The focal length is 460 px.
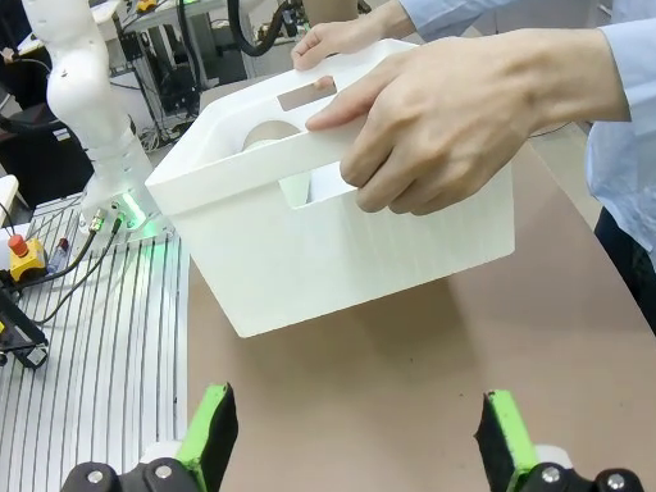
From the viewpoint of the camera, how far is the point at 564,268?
57.7 cm

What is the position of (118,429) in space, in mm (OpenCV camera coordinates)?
(-334, 292, 637)

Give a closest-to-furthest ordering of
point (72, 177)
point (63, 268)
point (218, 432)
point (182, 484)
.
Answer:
1. point (182, 484)
2. point (218, 432)
3. point (63, 268)
4. point (72, 177)

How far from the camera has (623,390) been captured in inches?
17.74

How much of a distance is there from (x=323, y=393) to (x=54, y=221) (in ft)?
2.793

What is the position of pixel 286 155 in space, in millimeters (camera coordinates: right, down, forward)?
(-30, -65, 325)

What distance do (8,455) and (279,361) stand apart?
21.42 inches

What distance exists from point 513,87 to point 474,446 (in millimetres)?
376

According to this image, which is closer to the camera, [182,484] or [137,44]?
[182,484]

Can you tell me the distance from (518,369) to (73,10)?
0.836 metres

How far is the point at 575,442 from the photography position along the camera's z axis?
42.4cm

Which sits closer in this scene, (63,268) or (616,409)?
(616,409)

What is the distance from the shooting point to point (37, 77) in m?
2.288

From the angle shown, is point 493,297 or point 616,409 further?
point 493,297

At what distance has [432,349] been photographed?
1.742 ft

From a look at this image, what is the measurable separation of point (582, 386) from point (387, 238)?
1.029 feet

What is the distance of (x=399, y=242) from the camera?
15.22 inches

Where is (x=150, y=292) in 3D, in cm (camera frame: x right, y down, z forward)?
(-33.4, 8.7, 81.5)

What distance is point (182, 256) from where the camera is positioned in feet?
2.831

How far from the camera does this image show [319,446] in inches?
18.55

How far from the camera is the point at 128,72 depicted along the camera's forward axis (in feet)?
7.795

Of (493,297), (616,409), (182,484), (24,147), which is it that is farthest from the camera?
(24,147)

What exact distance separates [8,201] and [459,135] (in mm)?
1092
